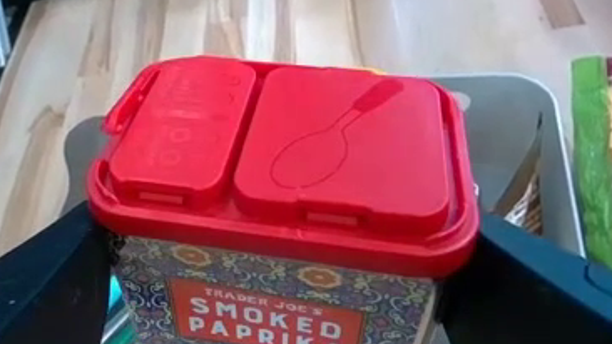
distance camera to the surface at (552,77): 41.4 cm
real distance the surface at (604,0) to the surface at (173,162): 45.5 cm
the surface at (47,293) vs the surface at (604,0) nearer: the surface at (47,293)
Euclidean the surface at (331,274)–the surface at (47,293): 4.2 cm
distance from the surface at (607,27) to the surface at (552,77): 6.3 cm
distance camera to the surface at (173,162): 8.6 cm
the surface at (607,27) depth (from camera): 43.0 cm
